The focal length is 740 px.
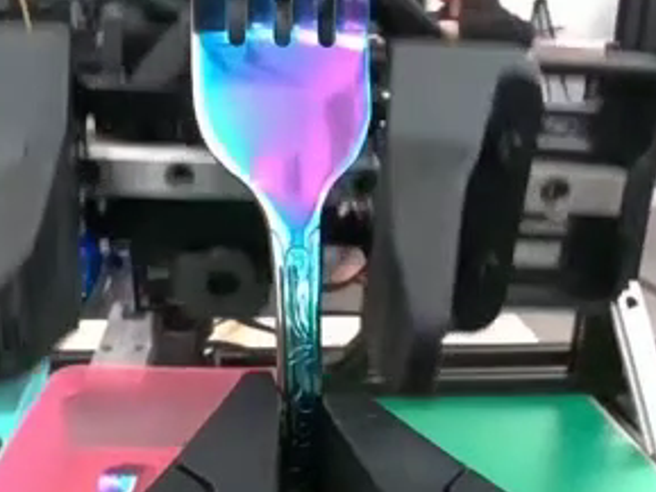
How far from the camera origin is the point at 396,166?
4.71 inches

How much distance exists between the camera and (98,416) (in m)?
0.528

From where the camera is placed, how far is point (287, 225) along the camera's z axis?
10.0 cm

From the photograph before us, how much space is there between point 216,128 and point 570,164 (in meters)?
0.096

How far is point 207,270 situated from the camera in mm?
173

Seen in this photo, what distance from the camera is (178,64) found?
15.3 cm

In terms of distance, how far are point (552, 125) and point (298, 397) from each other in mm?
103

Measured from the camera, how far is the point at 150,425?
1.758 ft

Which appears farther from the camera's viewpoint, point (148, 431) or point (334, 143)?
point (148, 431)

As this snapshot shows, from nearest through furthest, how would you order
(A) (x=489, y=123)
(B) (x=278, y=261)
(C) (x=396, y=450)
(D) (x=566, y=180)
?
(C) (x=396, y=450) → (B) (x=278, y=261) → (A) (x=489, y=123) → (D) (x=566, y=180)

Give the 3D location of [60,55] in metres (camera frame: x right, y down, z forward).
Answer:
(-0.050, -0.036, 0.133)

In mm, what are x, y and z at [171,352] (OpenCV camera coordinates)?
(-136, 92, 616)

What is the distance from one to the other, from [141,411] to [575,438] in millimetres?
338

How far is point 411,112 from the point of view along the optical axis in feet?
0.433

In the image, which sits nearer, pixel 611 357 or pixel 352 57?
pixel 352 57

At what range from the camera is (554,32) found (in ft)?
14.512

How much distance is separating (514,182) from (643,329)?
526 millimetres
